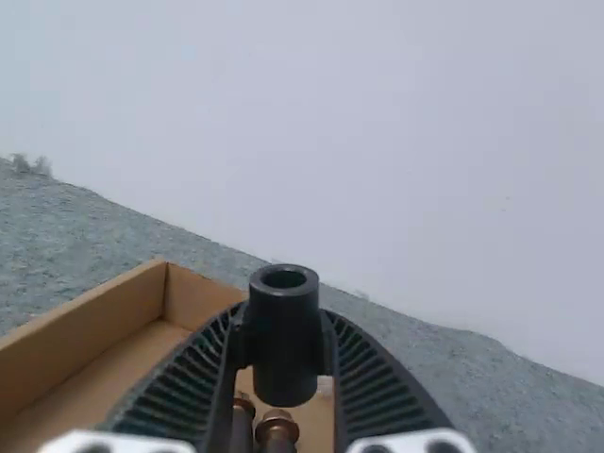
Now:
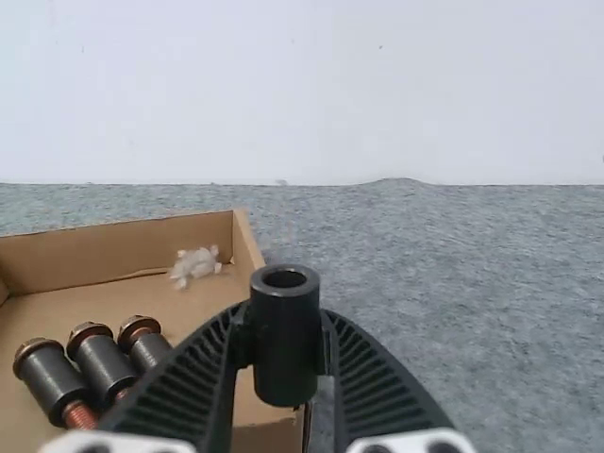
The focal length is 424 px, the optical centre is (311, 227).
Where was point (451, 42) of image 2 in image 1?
[582, 225]
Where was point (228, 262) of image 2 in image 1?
hidden
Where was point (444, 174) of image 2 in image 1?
[534, 349]
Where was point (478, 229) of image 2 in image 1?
[571, 431]
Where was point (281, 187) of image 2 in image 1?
[362, 300]
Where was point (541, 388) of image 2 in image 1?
out of view
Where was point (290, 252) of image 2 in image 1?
hidden
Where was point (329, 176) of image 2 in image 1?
[413, 306]
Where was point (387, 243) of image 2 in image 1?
[472, 413]
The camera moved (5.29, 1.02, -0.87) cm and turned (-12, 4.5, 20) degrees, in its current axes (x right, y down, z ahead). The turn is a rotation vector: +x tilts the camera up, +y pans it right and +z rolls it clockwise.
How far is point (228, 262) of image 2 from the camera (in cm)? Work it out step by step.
Match in image 1: hidden, so can't triangulate
Depth by eye ~ 29.1 cm
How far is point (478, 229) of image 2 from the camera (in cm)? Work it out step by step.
Match in image 1: (571, 431)
Lens distortion: small
Without the rotation = (571, 431) rotated by (12, -4.5, -20) degrees = (550, 242)
Parallax in x = 550 - 478 = 72 px
Pixels from centre = 550 - 311 = 239 px
Depth = (focal length * move right - pixels from centre * move ahead) / parallax = (424 * 5.29 - 239 * (-0.87)) / 72 = (2242.96 - (-207.93)) / 72 = 2450.89 / 72 = 34.0 cm
